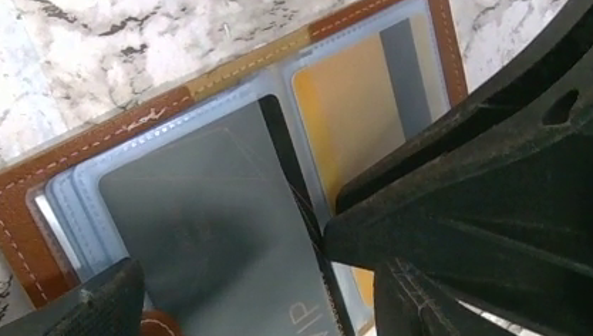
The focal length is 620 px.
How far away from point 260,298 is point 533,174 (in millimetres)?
80

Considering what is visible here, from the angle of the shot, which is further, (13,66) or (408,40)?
(408,40)

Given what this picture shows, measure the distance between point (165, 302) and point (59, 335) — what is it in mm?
62

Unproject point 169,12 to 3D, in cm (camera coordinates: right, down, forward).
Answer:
(-3.3, -4.0, 16.0)

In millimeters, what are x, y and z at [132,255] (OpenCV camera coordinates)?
(-40, 22, 150)

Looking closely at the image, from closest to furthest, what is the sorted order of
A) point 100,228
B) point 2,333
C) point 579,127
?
1. point 2,333
2. point 579,127
3. point 100,228

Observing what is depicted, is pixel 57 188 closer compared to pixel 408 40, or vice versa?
pixel 57 188

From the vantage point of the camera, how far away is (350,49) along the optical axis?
0.618 feet

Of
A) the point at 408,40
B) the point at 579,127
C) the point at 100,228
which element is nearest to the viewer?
the point at 579,127

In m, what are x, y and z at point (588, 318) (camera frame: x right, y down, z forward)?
(0.073, 0.038, 0.153)

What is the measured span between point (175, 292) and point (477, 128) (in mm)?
90

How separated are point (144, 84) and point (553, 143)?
98 millimetres

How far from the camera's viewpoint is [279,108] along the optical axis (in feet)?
0.565

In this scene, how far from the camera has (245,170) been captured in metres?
0.165

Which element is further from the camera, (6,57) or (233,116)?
(233,116)

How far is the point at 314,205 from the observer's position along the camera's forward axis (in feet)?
0.599

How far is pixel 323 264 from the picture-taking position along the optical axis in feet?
0.611

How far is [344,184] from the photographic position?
19.1 cm

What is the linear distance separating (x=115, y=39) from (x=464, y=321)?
4.12 inches

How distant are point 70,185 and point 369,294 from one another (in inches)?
4.20

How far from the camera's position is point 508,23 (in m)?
0.247

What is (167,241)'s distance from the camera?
6.07 inches

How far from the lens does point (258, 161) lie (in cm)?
16.8
